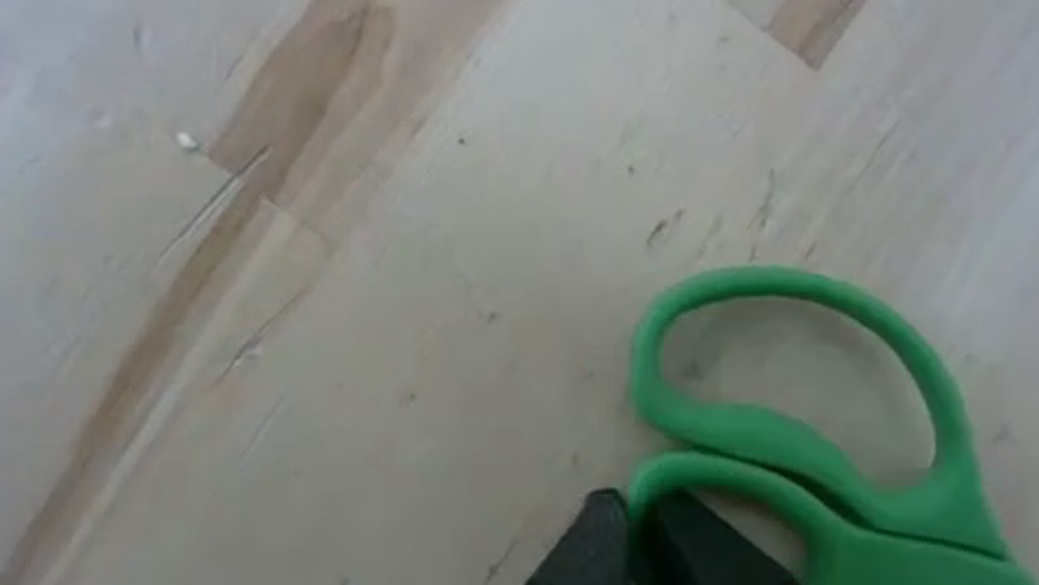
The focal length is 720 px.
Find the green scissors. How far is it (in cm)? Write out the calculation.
Location: (914, 568)
Opposite edges: (633, 353), (994, 517)
Size in the image = √((994 − 633)² + (517 − 353)²) = 397 px
Actual size ≈ 6.0 cm
Distance from the camera = focal length × actual size ÷ size in the image = 720 × 6.0 ÷ 397 = 10.9 cm
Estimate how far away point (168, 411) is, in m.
0.10
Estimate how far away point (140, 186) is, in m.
0.10
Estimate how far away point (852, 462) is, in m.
0.11
